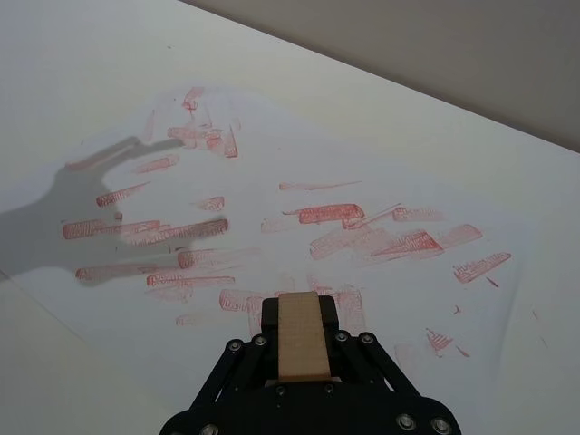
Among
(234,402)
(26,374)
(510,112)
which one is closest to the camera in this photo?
(234,402)

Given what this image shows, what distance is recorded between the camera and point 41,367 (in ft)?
0.574

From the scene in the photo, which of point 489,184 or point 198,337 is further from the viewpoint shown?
point 489,184

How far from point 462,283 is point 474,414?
0.229 ft

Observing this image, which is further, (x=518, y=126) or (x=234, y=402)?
(x=518, y=126)

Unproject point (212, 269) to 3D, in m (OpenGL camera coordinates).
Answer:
(-0.044, -0.030, -0.206)

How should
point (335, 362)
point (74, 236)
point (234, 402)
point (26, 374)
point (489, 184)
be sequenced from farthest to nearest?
point (489, 184)
point (74, 236)
point (26, 374)
point (335, 362)
point (234, 402)

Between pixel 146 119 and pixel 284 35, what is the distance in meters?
0.184

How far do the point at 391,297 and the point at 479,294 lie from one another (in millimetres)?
52

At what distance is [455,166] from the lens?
10.46 inches

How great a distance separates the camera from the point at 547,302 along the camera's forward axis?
0.202 meters

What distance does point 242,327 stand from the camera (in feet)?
0.604

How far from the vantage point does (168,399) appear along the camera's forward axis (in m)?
0.169

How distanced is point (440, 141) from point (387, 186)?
0.234 feet

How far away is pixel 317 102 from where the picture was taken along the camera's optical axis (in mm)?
304

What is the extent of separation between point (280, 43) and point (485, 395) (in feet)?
1.117

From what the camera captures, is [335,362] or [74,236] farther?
[74,236]

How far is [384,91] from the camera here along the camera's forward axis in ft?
1.047

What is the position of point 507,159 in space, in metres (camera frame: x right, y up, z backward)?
(0.167, 0.044, -0.272)

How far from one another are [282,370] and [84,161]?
218mm

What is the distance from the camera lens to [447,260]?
0.215m

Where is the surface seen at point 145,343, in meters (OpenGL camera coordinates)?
(-0.074, -0.065, -0.183)

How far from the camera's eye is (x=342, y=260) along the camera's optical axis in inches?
8.31
